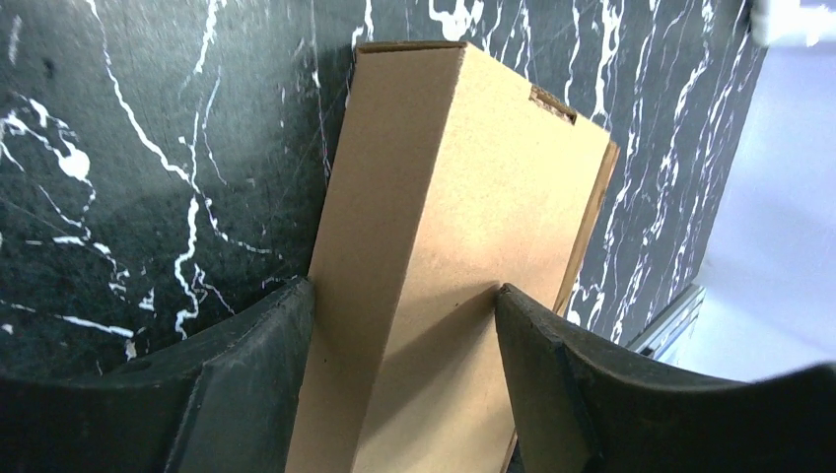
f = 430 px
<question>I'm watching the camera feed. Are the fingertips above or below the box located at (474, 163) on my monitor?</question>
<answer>Below</answer>
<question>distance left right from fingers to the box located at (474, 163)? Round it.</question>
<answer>2 cm right</answer>
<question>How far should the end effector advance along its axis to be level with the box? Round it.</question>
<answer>Roughly 1 cm</answer>
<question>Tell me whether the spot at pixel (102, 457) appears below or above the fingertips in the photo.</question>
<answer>Below</answer>
